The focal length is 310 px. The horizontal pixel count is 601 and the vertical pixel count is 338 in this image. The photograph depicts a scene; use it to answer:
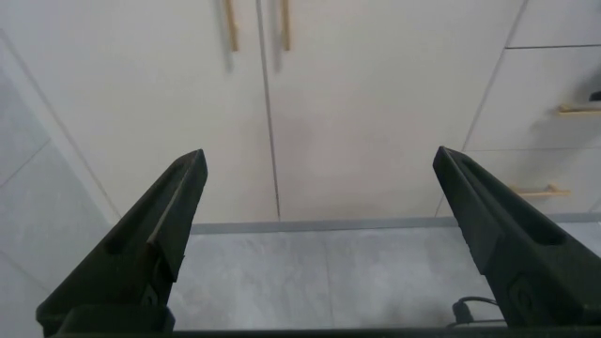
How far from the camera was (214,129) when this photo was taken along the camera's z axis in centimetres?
57.8

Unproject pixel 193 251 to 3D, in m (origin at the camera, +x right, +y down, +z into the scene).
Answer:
(-0.282, 0.209, 0.817)

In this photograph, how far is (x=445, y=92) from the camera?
553 mm

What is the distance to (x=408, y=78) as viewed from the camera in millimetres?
532

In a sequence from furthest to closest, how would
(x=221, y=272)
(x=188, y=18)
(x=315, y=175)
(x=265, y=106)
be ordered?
(x=221, y=272) > (x=315, y=175) > (x=265, y=106) > (x=188, y=18)

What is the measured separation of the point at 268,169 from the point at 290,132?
4.16 inches

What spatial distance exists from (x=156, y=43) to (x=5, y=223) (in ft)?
1.189

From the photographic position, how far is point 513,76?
53.6 cm

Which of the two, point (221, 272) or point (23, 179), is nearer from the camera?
point (23, 179)

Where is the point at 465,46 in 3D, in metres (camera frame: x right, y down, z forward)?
(0.275, -0.210, 0.498)

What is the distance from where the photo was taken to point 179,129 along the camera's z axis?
572 millimetres

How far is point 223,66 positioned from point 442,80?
1.248 ft

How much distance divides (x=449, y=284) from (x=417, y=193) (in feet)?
0.799

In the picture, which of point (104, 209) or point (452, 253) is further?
point (452, 253)

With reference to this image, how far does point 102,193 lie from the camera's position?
0.663 m

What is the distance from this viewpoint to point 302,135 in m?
0.603

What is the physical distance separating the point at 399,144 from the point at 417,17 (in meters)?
0.243

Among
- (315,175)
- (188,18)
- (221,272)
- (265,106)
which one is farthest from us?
(221,272)

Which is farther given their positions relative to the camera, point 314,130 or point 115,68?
point 314,130

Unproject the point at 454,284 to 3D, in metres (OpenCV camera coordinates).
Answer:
(0.387, 0.274, 0.747)

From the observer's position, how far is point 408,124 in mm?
596

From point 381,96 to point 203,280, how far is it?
59.9 centimetres

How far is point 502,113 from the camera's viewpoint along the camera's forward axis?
588 mm
